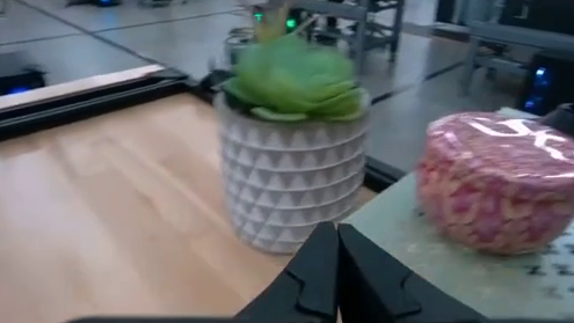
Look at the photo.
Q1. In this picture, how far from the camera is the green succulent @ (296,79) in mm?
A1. 260

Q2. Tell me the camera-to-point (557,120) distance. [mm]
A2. 199

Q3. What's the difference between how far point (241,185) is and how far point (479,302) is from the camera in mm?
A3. 181

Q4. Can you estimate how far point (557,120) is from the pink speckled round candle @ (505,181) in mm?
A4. 108

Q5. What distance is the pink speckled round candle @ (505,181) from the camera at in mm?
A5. 125

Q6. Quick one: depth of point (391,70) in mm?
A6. 3445

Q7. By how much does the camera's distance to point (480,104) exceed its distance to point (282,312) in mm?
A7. 2689

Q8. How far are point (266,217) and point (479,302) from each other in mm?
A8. 202

